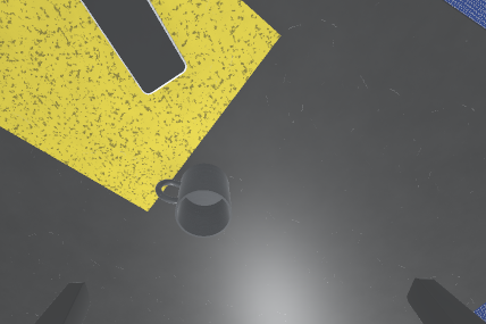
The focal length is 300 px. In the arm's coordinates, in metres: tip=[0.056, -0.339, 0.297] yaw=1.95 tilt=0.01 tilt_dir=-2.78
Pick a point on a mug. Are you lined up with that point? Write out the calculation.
Mug: pixel (200, 206)
Spot straight below the gripper: (218, 81)
Offset right in the image ≈ -0.035 m
Offset up in the image ≈ -0.206 m
Image right, in the arm's axes = (cos(yaw), sin(yaw)) = (cos(1.95), sin(1.95)) = (-0.370, 0.929)
Image up, in the arm's axes = (-sin(yaw), cos(yaw)) = (-0.929, -0.370)
Move = offset right × image right + offset up × image up = -0.035 × (-0.370, 0.929) + (-0.206) × (-0.929, -0.370) = (0.204, 0.044) m
Goal = tip + move = (0.056, -0.339) + (0.204, 0.044) = (0.260, -0.295) m
Length of the move = √(0.204² + 0.044²) = 0.209 m
Lined up (within 0.02 m)? 0.209 ≥ 0.02, so no
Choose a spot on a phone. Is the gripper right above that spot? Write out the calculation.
Phone: pixel (131, 23)
Spot straight below the gripper: (218, 81)
Offset right in the image ≈ -0.113 m
Offset up in the image ≈ 0.077 m
Image right, in the arm's axes = (cos(yaw), sin(yaw)) = (cos(1.95), sin(1.95)) = (-0.370, 0.929)
Image up, in the arm's axes = (-sin(yaw), cos(yaw)) = (-0.929, -0.370)
Move = offset right × image right + offset up × image up = -0.113 × (-0.370, 0.929) + 0.077 × (-0.929, -0.370) = (-0.030, -0.133) m
Goal = tip + move = (0.056, -0.339) + (-0.030, -0.133) = (0.026, -0.472) m
Length of the move = √((-0.030)² + (-0.133)²) = 0.136 m
Lined up (within 0.02 m)? 0.136 ≥ 0.02, so no
